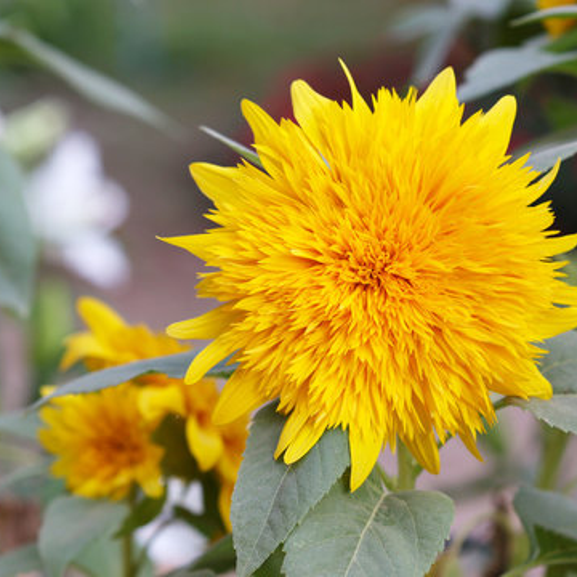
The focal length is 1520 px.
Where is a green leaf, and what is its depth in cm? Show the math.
Position in the image: (132, 372)
Edges: (32, 404), (234, 366)
Size in pixels = sqrt((234 - 32)^2 + (404 - 366)^2) = 206 px
Physical size: about 7.0 cm
Distance = focal length * physical size / size in pixels = 1520 * 7.0 / 206 = 51.7 cm
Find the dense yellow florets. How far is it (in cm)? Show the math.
Position in the image: (379, 273)
Edges: (170, 334), (552, 215)
Size in pixels = sqrt((552 - 170)^2 + (334 - 215)^2) = 400 px
Physical size: about 12.4 cm
Distance = focal length * physical size / size in pixels = 1520 * 12.4 / 400 = 47.1 cm
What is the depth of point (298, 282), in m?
0.465
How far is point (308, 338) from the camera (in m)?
0.468
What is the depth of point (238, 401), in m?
0.487
